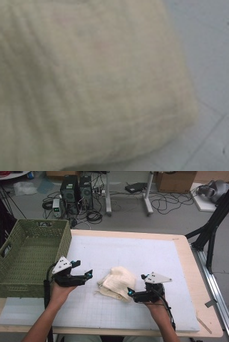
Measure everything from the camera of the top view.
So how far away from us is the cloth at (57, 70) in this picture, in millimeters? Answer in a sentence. From the lens, the cloth at (57, 70) is about 136 mm away.
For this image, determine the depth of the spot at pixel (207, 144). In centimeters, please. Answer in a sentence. Relative to the camera, the spot at pixel (207, 144) sits at a depth of 18 cm.
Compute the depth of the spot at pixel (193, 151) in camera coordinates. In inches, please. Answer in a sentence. The spot at pixel (193, 151) appears at a camera distance of 7 in.
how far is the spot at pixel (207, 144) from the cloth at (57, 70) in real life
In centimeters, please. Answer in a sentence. As the crow flies, the cloth at (57, 70) to the spot at pixel (207, 144) is 9 cm.
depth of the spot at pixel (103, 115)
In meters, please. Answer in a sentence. Seen from the camera, the spot at pixel (103, 115) lies at a depth of 0.14 m.
